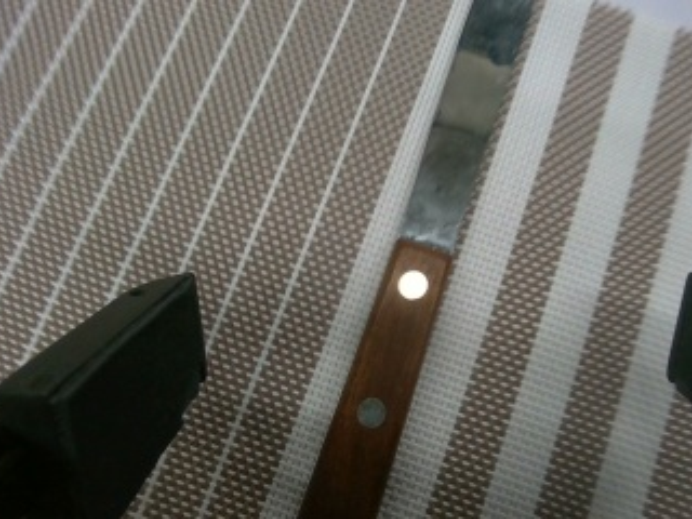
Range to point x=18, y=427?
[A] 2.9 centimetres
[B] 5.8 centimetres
B
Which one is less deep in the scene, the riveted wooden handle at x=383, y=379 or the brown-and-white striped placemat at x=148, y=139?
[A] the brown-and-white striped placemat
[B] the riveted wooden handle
B
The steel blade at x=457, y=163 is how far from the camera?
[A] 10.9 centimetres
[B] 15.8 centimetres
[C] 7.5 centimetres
A
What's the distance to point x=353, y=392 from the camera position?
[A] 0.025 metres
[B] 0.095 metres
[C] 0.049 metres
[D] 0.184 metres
B
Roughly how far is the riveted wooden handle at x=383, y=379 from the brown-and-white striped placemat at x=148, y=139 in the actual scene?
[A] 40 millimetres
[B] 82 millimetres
B
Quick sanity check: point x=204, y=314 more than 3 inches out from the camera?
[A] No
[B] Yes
B
